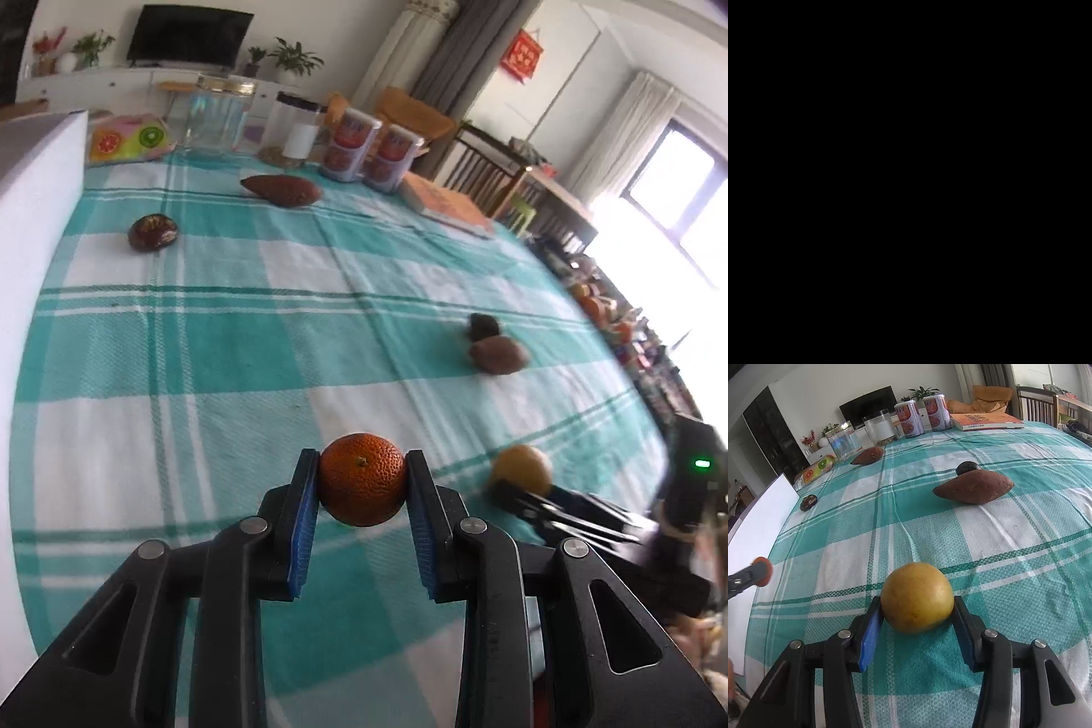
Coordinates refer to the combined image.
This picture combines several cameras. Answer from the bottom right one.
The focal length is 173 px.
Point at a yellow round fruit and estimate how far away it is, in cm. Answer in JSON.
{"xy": [918, 601], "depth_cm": 9.3}
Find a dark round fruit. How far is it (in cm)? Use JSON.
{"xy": [967, 467], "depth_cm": 18.8}
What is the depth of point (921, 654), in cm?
11.0
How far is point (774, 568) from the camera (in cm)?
23.5
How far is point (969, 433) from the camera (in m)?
0.354
